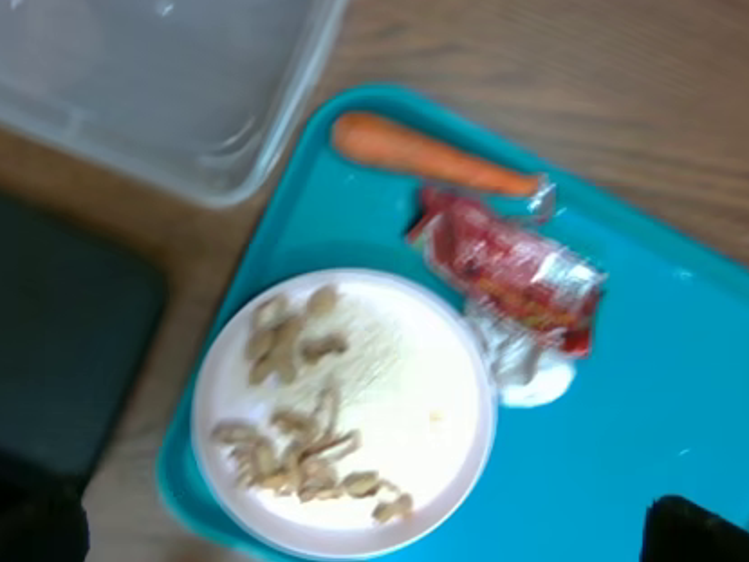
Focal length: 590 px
Prompt: What left-right shift would put the TCP in line with the carrot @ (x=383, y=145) in millimeters? Roughly is fine. Spell it out.
Response: Ten millimetres to the right.

Prompt: In which direction and by how much should the end effector translate sideways to align with the large teal tray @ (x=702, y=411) in millimeters? Roughly is fine. Spell it out.
Response: Two hundred thirty-four millimetres to the right.

Prompt: The small white bowl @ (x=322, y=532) sideways from the fingers: how far in millimeters? Roughly is fine. Spell it out.
Response: Twenty-nine millimetres to the left.

